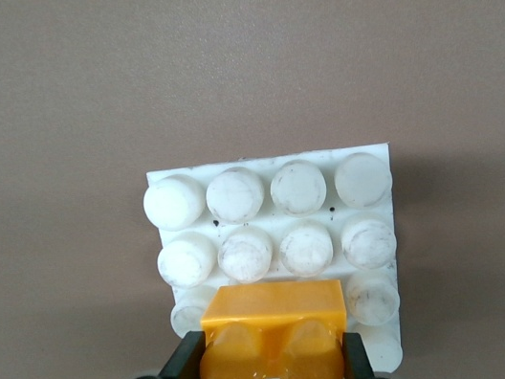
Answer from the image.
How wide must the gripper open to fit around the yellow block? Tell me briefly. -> The width of the yellow block is 5.4 centimetres.
